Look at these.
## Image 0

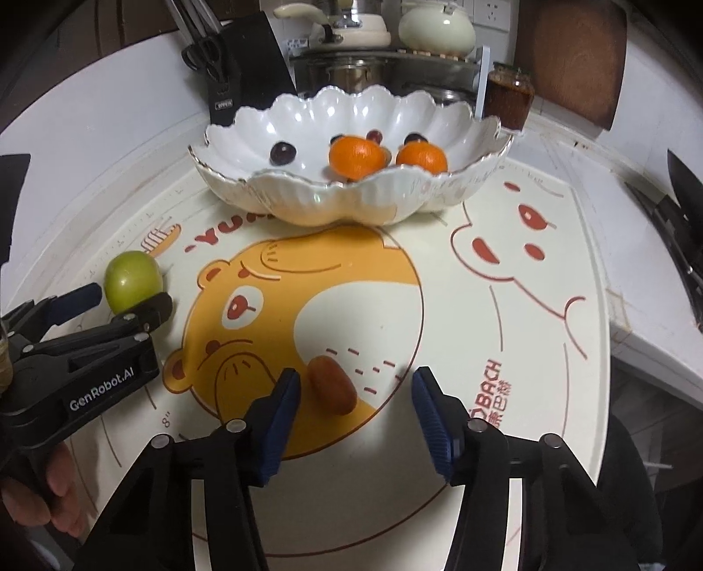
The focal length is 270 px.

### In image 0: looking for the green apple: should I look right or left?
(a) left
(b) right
(a)

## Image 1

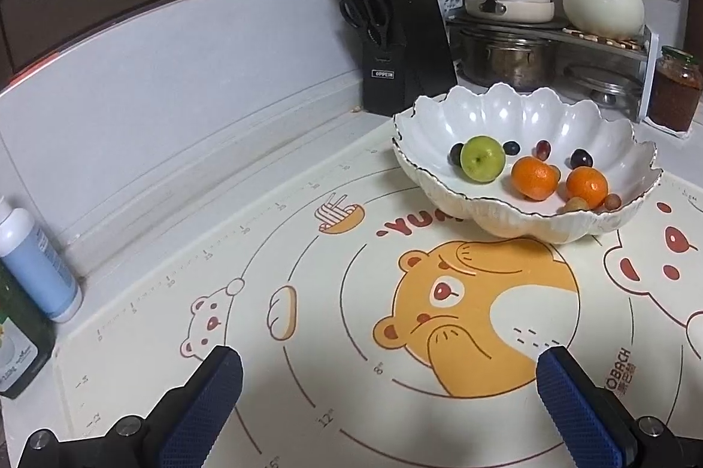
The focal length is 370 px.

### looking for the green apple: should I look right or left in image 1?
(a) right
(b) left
(a)

